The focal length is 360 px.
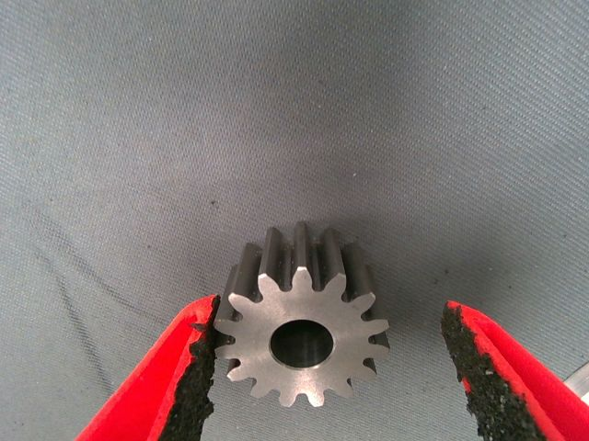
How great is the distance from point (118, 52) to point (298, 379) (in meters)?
0.088

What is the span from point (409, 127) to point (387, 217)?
0.082ft

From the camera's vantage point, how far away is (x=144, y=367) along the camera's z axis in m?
0.068

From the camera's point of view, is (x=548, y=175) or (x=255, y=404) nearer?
(x=548, y=175)

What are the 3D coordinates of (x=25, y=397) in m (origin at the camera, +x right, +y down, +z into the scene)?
(-0.100, 0.063, 0.130)

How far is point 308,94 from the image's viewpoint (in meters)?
0.088

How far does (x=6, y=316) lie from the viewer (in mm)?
114

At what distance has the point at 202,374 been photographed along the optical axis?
7.5 centimetres

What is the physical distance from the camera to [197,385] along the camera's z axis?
0.073 m

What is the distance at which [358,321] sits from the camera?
81mm

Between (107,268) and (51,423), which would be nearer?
(107,268)

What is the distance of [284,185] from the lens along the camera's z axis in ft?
0.317

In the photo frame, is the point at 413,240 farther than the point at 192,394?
Yes

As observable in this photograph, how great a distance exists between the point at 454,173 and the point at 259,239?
0.185 ft

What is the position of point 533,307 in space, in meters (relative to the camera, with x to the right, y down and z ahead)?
(0.075, 0.027, 0.115)

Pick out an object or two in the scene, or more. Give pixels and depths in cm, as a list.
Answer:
- smaller gear (303, 330): 9.5 cm

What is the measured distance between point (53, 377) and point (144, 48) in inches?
4.57

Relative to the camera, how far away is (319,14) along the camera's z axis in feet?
0.265
